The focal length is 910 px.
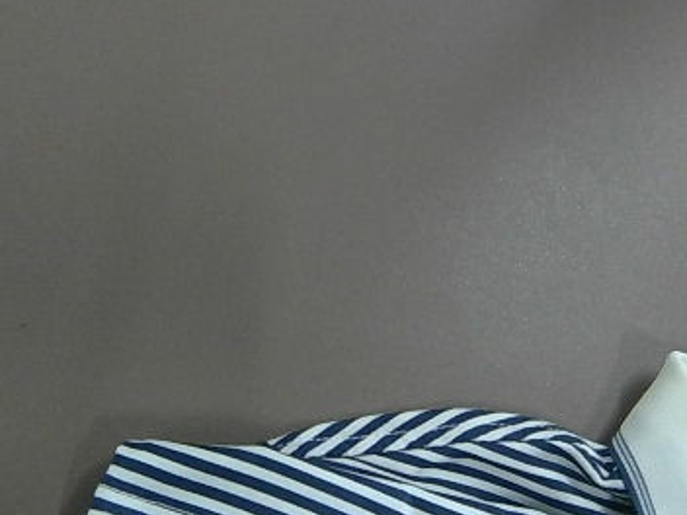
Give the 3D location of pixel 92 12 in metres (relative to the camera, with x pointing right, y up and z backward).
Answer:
(-0.089, 0.087, -0.316)

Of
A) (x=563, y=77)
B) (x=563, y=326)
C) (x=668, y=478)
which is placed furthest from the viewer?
(x=563, y=77)

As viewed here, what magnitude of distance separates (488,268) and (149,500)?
5.32 inches

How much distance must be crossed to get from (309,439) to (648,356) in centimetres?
12.5

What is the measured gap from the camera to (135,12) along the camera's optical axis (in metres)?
0.319

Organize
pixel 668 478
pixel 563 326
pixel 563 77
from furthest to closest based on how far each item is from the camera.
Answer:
pixel 563 77 > pixel 563 326 > pixel 668 478

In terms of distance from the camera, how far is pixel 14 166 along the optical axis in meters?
0.293

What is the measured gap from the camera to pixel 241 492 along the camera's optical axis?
27.0 cm

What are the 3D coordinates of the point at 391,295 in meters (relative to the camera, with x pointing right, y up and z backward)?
(0.016, -0.013, -0.307)

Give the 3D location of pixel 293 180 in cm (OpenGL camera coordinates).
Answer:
(-1.7, 2.7, -31.3)

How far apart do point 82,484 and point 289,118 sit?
0.138 meters

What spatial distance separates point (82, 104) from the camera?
30.5 centimetres

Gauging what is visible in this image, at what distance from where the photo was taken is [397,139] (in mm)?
326

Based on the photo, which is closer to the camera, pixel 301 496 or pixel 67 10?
pixel 301 496

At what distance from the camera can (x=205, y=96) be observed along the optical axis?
315 millimetres

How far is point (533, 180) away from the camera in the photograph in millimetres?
334

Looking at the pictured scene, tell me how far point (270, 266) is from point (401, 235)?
0.155 ft

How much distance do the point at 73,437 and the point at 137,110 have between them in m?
0.110

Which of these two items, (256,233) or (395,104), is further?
(395,104)

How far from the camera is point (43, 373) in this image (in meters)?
0.276

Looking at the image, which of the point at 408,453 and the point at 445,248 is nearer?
the point at 408,453

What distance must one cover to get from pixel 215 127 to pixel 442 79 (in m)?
0.089

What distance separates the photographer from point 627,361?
319 millimetres
